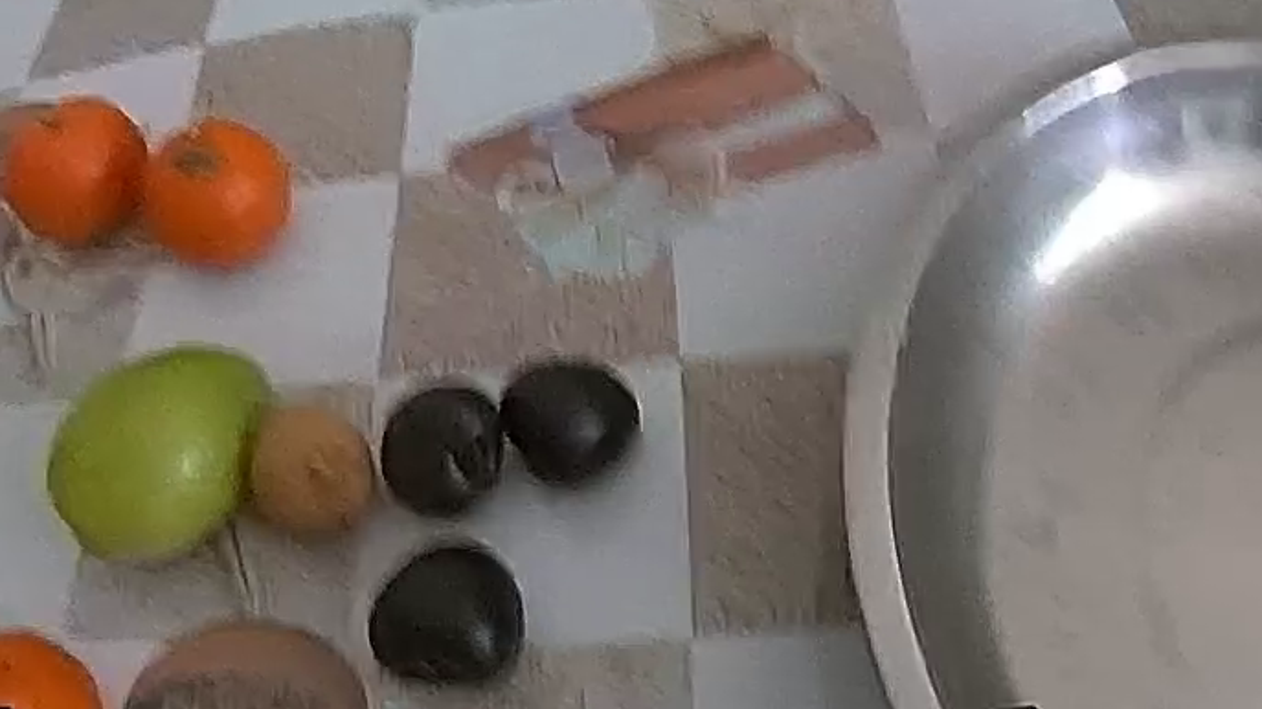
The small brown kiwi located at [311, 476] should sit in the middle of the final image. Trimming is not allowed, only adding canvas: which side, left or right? left
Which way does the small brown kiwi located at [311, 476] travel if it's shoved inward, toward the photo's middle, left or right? right
